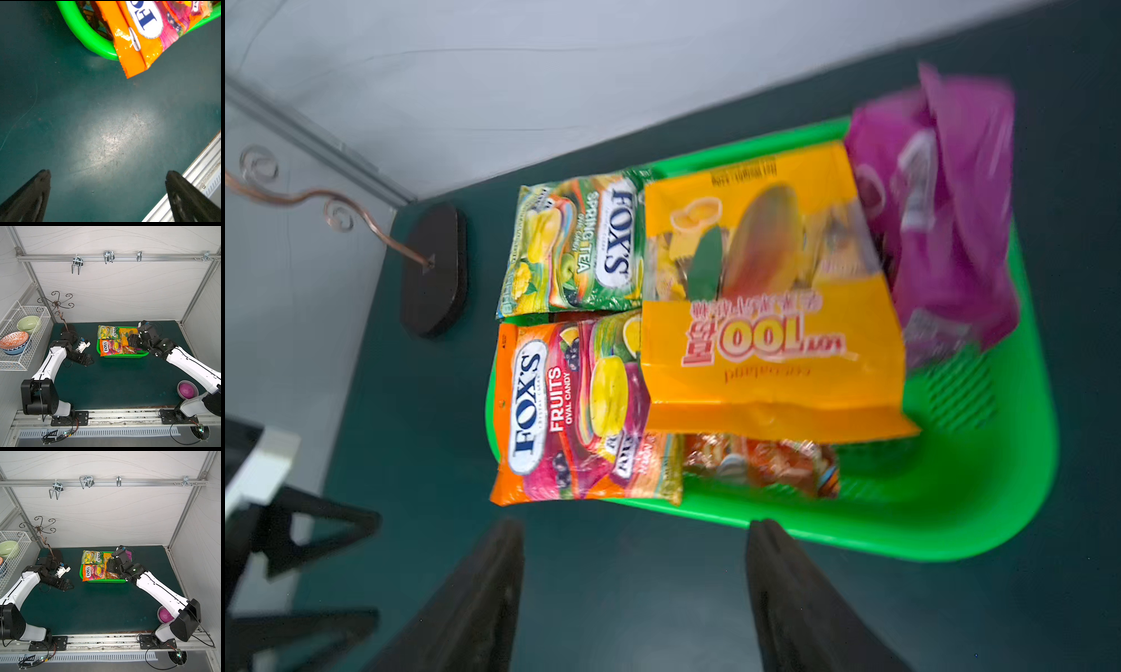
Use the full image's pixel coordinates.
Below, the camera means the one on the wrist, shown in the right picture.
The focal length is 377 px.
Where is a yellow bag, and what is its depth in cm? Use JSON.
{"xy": [769, 302], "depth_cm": 20.6}
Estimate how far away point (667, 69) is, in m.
0.443
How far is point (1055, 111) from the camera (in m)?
0.305
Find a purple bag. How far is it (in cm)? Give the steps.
Location: (939, 214)
Edges: (920, 86), (992, 347)
Size in pixels = sqrt((992 - 920)^2 + (347 - 86)^2) = 271 px
Real size ≈ 13.8 cm
Distance = focal length * real size / size in pixels = 377 * 13.8 / 271 = 19.2 cm
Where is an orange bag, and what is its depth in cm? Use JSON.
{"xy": [578, 413], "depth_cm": 27.9}
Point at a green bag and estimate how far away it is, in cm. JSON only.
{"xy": [578, 244], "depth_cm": 31.0}
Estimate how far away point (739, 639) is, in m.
0.289
